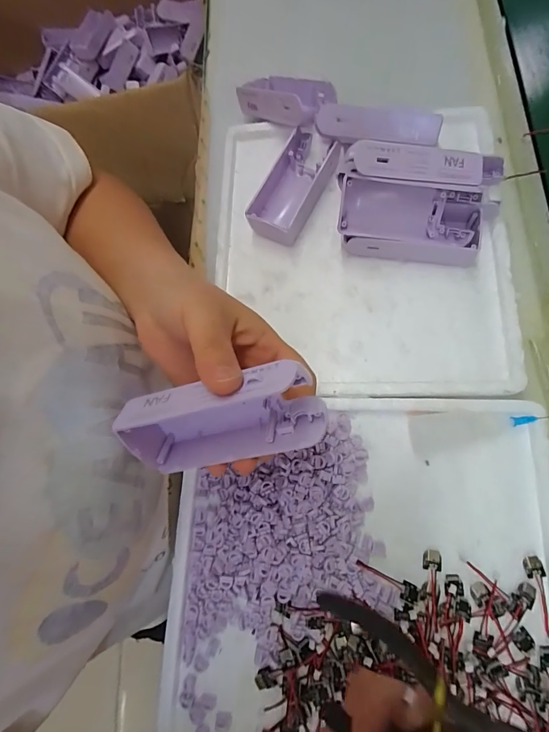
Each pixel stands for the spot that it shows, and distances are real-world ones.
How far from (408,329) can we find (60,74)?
2.918 feet

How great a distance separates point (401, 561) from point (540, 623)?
0.095 metres

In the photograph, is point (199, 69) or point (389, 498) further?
point (199, 69)

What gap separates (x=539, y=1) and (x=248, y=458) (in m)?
1.463

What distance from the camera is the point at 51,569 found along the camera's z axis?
18.7cm

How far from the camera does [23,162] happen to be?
26.4 cm

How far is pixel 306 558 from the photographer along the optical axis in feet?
0.829

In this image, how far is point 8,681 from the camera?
0.181 metres

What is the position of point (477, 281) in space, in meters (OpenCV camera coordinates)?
(0.176, -0.071, 0.283)

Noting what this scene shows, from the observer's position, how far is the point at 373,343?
29.1cm

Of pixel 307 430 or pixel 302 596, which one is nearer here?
pixel 307 430

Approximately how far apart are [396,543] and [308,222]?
278 mm

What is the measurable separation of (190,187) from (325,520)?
47.4 centimetres

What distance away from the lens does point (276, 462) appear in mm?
277

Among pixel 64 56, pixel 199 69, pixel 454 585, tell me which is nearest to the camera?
pixel 454 585

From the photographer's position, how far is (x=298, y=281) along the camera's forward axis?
31.9cm

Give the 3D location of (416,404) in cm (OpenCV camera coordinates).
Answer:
(11.3, 3.0, 26.5)

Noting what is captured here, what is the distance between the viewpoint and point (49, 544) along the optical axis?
0.612 ft

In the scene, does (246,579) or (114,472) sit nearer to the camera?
(114,472)

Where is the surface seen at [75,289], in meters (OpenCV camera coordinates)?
(-0.115, -0.045, 0.226)

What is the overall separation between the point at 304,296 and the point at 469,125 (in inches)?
9.20

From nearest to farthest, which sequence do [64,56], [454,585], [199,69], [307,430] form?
[307,430] < [454,585] < [199,69] < [64,56]

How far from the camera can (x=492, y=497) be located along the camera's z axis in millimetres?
241
